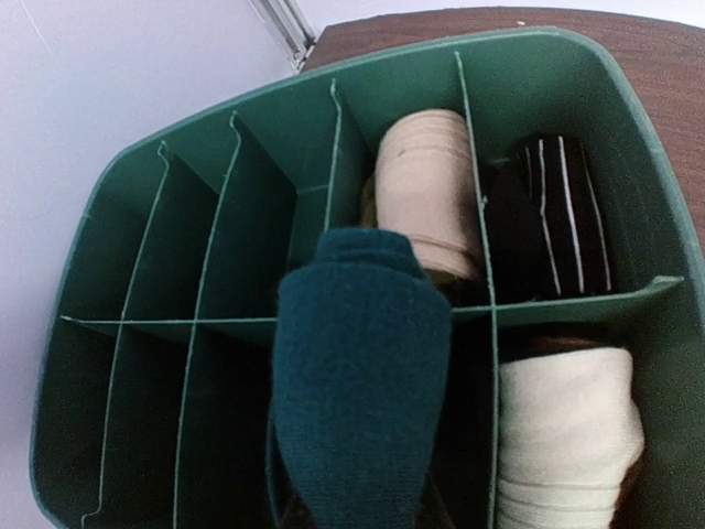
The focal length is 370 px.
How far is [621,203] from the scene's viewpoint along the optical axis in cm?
12.1

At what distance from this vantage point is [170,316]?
199 mm

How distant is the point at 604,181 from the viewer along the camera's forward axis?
13.6cm

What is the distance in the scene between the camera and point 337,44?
1.024ft

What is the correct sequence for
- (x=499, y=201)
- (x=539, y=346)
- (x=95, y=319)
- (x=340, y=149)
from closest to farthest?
(x=539, y=346)
(x=499, y=201)
(x=340, y=149)
(x=95, y=319)

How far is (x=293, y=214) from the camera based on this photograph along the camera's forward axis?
0.24m

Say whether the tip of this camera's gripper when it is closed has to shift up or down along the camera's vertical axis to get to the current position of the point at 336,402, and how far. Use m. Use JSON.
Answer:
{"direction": "up", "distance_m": 0.031}

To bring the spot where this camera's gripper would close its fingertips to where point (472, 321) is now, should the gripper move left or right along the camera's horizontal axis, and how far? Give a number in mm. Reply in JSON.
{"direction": "right", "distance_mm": 36}

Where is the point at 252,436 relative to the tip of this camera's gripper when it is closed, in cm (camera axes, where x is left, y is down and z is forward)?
(5.7, 3.1, 7.9)

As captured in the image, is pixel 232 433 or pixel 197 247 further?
pixel 197 247

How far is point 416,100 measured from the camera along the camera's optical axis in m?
0.17

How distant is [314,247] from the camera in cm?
22.2

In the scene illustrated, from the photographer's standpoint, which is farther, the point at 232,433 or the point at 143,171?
the point at 143,171

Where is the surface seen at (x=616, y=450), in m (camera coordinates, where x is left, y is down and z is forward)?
(-0.077, 0.053, 0.086)

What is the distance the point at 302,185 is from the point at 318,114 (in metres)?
0.06

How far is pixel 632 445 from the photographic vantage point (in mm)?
87

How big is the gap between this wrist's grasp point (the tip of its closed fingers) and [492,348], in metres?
0.05

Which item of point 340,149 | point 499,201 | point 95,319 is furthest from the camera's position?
point 95,319

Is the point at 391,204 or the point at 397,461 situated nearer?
the point at 397,461

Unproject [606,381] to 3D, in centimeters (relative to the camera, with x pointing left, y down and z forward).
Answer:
(-7.7, 3.3, 9.6)

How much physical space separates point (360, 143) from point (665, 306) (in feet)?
0.52

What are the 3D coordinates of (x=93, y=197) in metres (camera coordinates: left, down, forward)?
(0.186, -0.053, 0.205)

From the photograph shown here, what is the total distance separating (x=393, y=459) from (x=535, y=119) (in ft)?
0.58

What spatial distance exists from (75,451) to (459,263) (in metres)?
0.24

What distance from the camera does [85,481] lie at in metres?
0.16

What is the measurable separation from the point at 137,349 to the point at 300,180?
0.14m

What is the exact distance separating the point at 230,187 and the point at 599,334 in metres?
0.18
